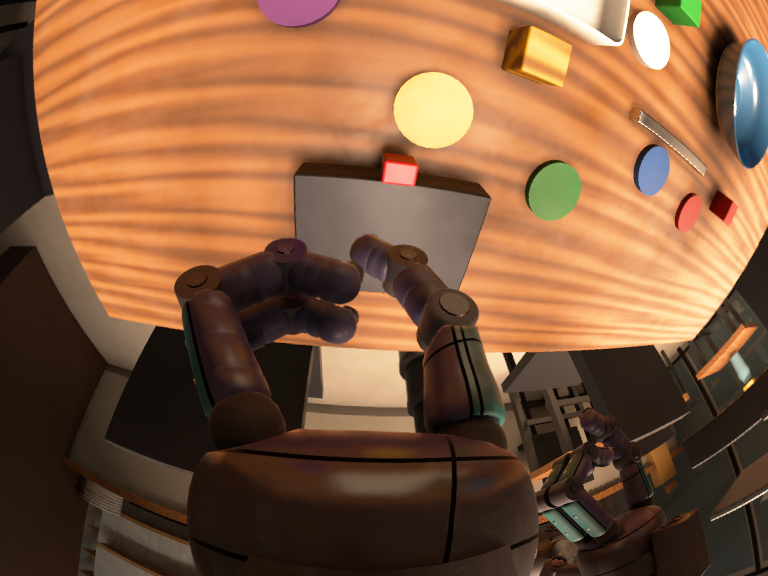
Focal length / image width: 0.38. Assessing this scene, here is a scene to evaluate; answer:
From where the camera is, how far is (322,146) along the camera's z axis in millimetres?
192

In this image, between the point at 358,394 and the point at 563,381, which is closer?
the point at 563,381

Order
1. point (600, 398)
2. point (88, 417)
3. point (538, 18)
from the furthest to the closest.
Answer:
point (88, 417) → point (600, 398) → point (538, 18)

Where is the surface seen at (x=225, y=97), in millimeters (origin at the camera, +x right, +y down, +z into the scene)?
(-116, -139, 157)

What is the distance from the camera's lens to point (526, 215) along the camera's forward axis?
0.23 meters

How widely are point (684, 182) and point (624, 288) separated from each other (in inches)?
6.62

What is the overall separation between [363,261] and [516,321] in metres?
0.30

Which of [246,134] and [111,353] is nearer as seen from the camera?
[246,134]

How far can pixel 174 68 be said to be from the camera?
132 millimetres

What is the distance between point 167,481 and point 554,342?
2.27 metres

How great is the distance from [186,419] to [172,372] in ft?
0.43

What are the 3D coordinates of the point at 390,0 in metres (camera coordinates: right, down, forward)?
(0.004, -0.187, 0.122)

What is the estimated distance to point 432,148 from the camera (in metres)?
0.20

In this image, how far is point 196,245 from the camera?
239 mm

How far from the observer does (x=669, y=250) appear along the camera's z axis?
25.8 centimetres

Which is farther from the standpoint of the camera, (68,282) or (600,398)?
(68,282)

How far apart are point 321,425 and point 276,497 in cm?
209.4

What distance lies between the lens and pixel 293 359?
2.028 ft

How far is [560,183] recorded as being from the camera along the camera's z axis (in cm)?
20.4

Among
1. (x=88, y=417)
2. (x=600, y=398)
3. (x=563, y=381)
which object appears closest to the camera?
(x=600, y=398)

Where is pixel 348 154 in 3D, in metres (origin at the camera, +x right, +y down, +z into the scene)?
(-0.026, -0.098, 0.197)

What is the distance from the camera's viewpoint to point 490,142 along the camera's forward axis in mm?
192

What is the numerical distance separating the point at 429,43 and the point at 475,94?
0.05 meters
